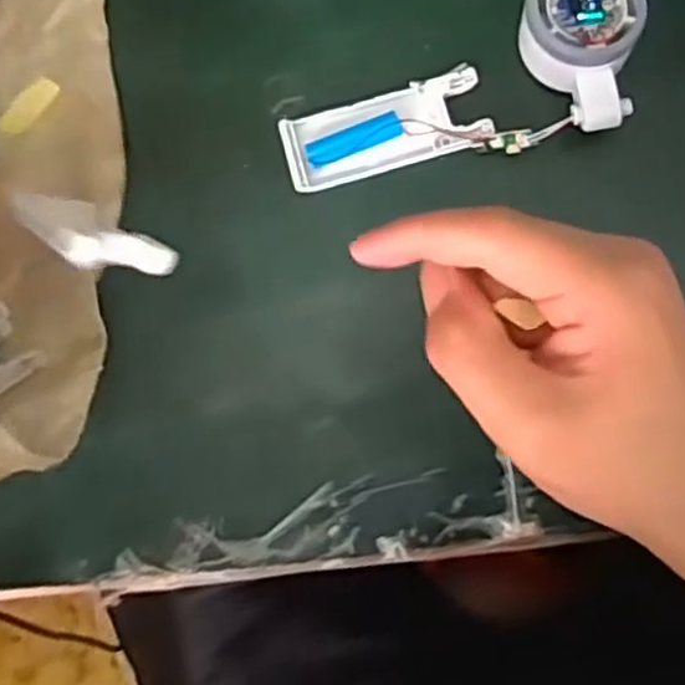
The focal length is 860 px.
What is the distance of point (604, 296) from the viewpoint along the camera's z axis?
0.243 m

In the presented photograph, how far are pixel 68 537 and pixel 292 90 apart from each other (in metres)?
0.238

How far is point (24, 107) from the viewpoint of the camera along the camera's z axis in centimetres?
45.1

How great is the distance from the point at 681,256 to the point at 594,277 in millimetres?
191

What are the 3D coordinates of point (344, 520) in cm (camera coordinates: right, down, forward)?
(0.4, 7.8, 42.7)

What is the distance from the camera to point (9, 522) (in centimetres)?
43.7

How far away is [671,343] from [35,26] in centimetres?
37.6

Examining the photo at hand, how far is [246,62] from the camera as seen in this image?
45.0 cm

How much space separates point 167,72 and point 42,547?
0.237m

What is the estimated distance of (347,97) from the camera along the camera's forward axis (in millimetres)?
437

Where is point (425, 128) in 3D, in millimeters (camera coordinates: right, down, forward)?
(43, -110, 423)

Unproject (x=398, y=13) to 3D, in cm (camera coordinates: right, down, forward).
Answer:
(3.0, -18.1, 44.4)

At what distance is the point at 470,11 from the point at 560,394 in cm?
27.0

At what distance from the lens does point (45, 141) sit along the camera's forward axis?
451mm

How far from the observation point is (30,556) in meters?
0.439

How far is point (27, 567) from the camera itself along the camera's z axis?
44.0 centimetres

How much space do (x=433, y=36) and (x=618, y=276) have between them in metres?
0.243

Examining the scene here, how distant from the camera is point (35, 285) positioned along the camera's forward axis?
1.476 ft
